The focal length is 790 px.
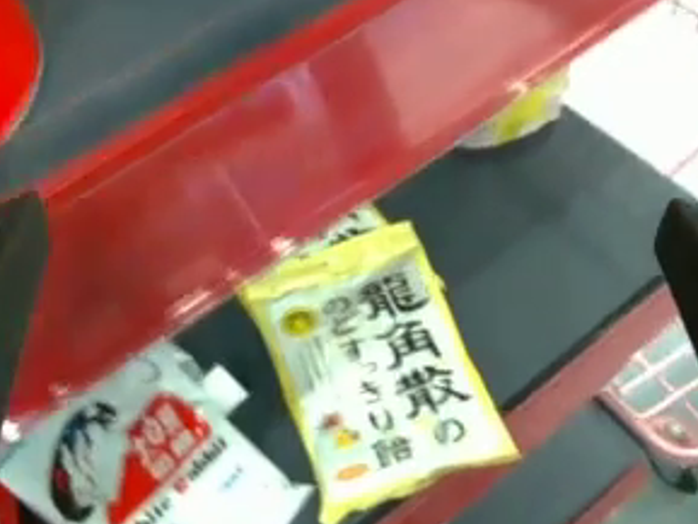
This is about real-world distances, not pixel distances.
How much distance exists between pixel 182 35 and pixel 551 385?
47.7 cm

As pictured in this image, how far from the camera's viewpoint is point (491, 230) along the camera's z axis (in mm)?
639

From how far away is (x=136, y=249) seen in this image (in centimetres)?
15.0

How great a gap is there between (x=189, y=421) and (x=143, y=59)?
15.62 inches

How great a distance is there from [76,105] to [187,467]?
0.40 metres

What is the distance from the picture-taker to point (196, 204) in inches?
6.08

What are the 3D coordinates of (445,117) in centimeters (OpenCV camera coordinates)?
(2.2, -3.3, 18.4)

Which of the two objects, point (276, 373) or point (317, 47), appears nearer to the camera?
point (317, 47)

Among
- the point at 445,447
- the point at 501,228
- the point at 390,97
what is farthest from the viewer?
the point at 501,228

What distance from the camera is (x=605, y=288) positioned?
610 mm

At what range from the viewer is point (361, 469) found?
20.13 inches

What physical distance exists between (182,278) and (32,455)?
1.302 ft

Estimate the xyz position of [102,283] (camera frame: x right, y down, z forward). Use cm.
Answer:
(-4.7, 0.4, 14.8)

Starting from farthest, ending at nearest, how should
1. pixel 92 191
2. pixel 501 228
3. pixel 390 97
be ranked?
pixel 501 228, pixel 390 97, pixel 92 191

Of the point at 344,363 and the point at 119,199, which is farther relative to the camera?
the point at 344,363

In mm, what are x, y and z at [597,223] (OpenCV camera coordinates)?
(194, -30, 640)

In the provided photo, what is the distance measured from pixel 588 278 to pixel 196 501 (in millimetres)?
330

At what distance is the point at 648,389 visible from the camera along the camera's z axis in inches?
39.42

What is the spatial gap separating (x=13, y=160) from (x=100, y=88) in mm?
21

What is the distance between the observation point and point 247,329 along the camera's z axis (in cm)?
58.8

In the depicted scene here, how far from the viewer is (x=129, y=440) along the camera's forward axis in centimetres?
50.6

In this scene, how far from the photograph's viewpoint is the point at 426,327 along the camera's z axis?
0.56 metres

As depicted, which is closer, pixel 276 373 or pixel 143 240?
pixel 143 240
